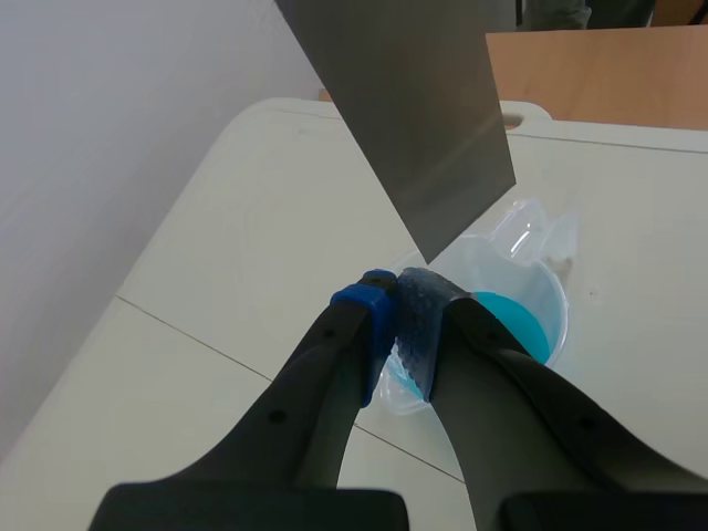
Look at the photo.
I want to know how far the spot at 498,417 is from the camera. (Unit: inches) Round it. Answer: 3in
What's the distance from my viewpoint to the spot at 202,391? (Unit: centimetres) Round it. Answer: 35cm
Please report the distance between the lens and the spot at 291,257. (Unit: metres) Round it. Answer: 0.38m
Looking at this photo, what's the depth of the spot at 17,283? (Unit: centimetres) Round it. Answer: 49cm
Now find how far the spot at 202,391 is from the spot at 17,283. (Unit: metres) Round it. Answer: 0.32m
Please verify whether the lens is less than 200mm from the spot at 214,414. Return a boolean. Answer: False
